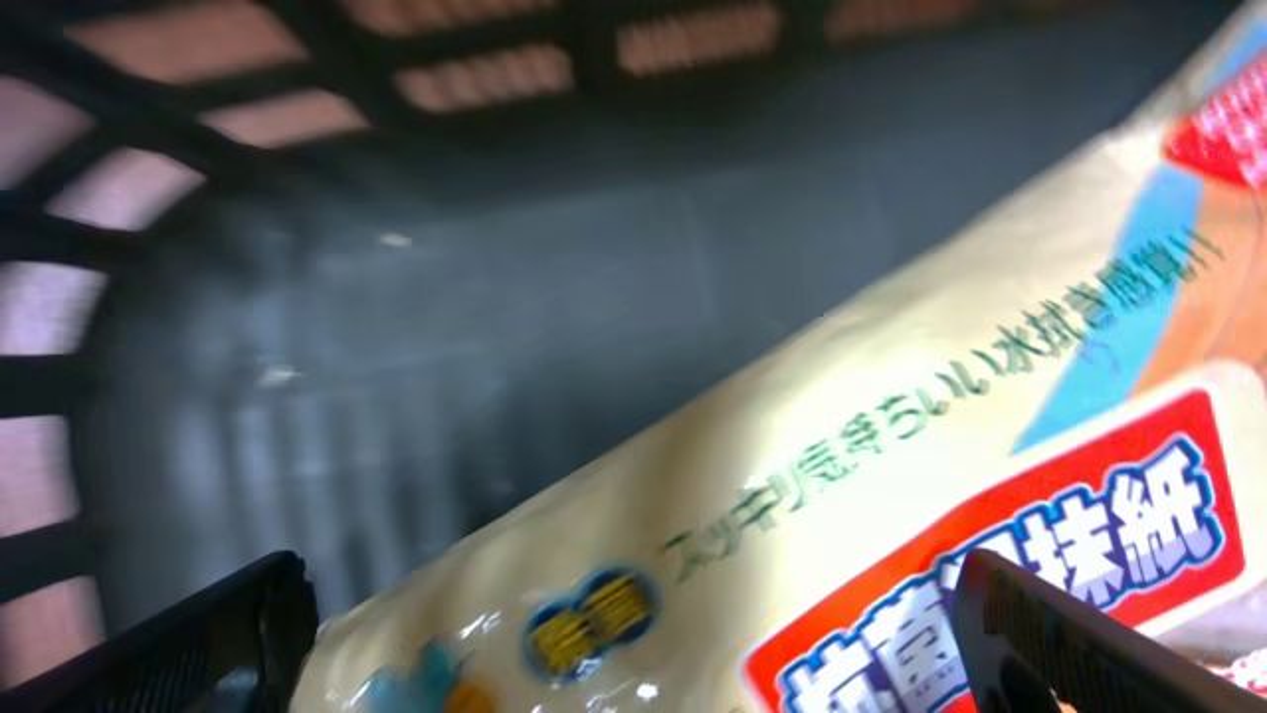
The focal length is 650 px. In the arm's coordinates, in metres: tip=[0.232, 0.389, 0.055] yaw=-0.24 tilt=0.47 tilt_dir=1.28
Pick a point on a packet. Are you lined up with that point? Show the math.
Packet: pixel (1014, 408)
Where the gripper would land: (628, 586)
Offset right in the picture ≈ 0.060 m
Offset up in the picture ≈ 0.027 m
Picture right, in the arm's axes = (cos(yaw), sin(yaw)) = (cos(-0.24), sin(-0.24)) = (0.971, -0.238)
Picture up, in the arm's axes = (-sin(yaw), cos(yaw)) = (0.238, 0.971)
Move = offset right × picture right + offset up × picture up = 0.060 × (0.971, -0.238) + 0.027 × (0.238, 0.971) = (0.065, 0.012) m
Goal = tip + move = (0.232, 0.389) + (0.065, 0.012) = (0.297, 0.401) m
Distance to move = √(0.065² + 0.012²) = 0.066 m
Lined up (within 0.02 m)? 0.066 ≥ 0.02, so no
